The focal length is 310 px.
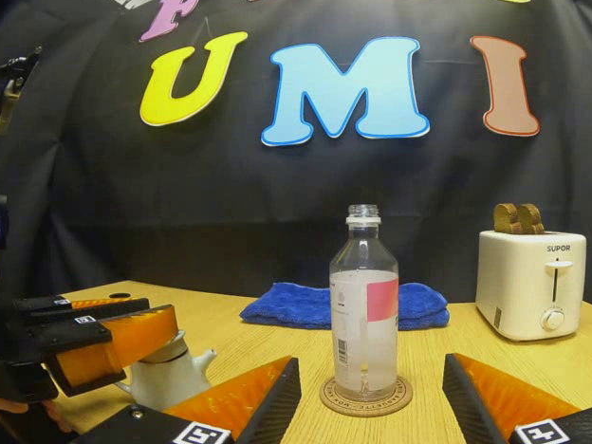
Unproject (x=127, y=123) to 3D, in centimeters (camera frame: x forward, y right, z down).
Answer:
(79.3, -54.4, -33.6)

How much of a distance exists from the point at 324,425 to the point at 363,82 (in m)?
0.669

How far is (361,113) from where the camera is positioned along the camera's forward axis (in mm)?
585

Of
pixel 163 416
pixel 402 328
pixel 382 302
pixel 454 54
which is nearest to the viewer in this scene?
pixel 163 416

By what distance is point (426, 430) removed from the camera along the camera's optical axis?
172 mm

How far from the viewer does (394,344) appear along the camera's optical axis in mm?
231

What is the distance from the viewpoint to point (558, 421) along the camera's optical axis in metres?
0.044

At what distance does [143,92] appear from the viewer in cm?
77.3

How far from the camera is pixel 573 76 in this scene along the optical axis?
1.357 ft

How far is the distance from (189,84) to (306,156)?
1.434 ft

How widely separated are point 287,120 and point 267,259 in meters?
0.345

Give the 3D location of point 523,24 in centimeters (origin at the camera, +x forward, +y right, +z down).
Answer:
(45.3, 52.9, -60.9)

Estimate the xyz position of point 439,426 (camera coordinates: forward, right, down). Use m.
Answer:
(0.173, 0.104, 0.191)

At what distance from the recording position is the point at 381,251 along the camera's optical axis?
23.4 cm

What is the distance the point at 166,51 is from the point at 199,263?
75.8cm

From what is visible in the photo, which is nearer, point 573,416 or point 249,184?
point 573,416

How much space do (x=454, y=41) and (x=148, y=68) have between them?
0.889 metres

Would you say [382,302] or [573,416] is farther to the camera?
[382,302]

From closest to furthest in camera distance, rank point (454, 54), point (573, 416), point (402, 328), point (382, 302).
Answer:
point (573, 416) < point (382, 302) < point (402, 328) < point (454, 54)

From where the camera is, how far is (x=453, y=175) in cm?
52.5

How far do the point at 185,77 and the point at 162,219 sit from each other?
17.49 inches

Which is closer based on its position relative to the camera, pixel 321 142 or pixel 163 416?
pixel 163 416

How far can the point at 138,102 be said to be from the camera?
77.8cm
